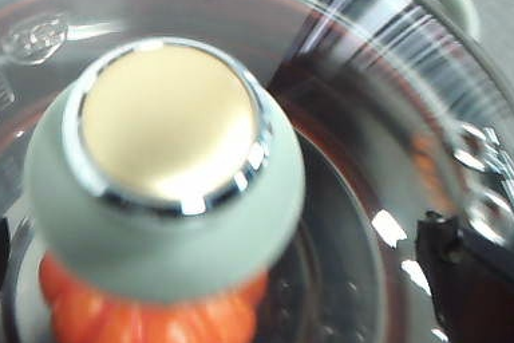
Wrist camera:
How much distance separates the camera from the pumpkin near (x=147, y=340)? A rough figure will do.
8 inches

How much distance separates the camera from the knob near (x=165, y=153)? A rough figure will do.
5 inches

how much do we translate the arm in the plane at right angles to the fingers to target the pumpkin near (x=147, y=340)
A rough figure will do.
left 1 inch / down 3 inches

Am I to the right of the knob near (x=165, y=153), meaning I should slide left?
yes

